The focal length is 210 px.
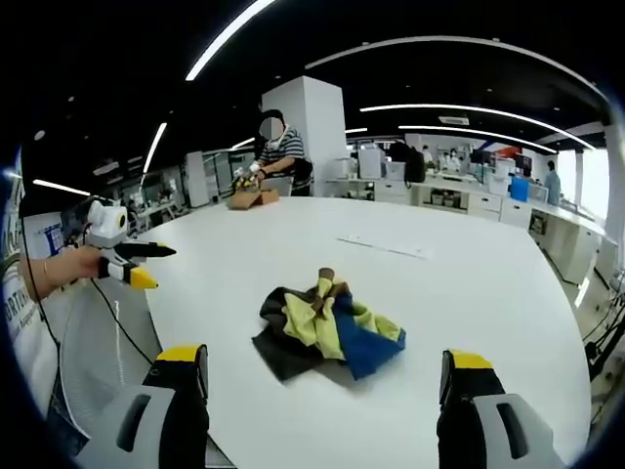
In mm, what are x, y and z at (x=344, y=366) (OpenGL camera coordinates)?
(31, -150, -243)

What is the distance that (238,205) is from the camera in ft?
4.369

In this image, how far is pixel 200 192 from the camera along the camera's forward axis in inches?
186.45

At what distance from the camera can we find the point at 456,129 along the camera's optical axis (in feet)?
13.343

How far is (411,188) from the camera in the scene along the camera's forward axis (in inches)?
88.83

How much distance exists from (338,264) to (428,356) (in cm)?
31.9

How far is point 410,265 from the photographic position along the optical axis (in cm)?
47.5

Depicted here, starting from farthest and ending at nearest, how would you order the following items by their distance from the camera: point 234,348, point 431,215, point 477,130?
point 477,130, point 431,215, point 234,348

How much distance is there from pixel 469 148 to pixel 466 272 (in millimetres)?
5784

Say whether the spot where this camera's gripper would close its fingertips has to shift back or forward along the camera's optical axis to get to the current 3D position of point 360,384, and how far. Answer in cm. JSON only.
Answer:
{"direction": "forward", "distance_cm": 8.3}

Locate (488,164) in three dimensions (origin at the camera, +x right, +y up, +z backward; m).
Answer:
(4.155, 2.187, -3.515)

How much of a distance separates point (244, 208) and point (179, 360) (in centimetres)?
135.3

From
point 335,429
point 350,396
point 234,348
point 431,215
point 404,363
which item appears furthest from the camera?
point 431,215

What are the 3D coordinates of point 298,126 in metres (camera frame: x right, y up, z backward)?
(-0.339, 1.909, -2.699)

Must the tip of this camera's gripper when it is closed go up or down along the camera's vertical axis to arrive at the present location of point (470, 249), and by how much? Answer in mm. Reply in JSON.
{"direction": "up", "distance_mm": 65}

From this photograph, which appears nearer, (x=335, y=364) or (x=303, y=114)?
(x=335, y=364)

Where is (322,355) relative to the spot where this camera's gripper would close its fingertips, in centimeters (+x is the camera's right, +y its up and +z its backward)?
(-0.9, -8.4, -13.2)

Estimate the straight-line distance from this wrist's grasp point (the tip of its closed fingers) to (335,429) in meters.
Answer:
0.135

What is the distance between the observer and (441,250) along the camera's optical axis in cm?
52.7

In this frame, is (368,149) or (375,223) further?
(368,149)

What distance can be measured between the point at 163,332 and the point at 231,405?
9.47 inches

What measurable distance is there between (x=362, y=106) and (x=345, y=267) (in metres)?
5.636

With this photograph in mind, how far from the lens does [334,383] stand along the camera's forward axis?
21.8 centimetres

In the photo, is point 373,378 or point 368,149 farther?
point 368,149

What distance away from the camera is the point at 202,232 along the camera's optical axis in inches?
36.71

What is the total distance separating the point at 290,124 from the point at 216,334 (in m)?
3.273

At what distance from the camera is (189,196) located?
4.561m
